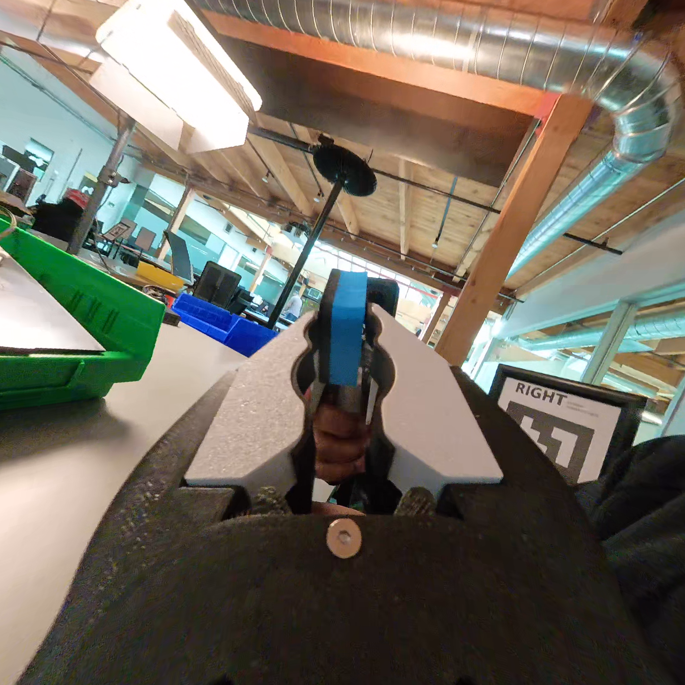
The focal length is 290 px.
What is the depth separation between the blue-and-black block located at column 345, row 329 and the spot at column 76, row 357, the farther of the two (centimetres)? Answer: around 8.1 cm
Say whether the grey table located at column 90, row 445 sits closer to the lens than the spot at column 103, row 415 does. Yes or no? Answer: yes
What is the depth value of the spot at column 519, row 22 (centimetres)? Answer: around 136.8 cm
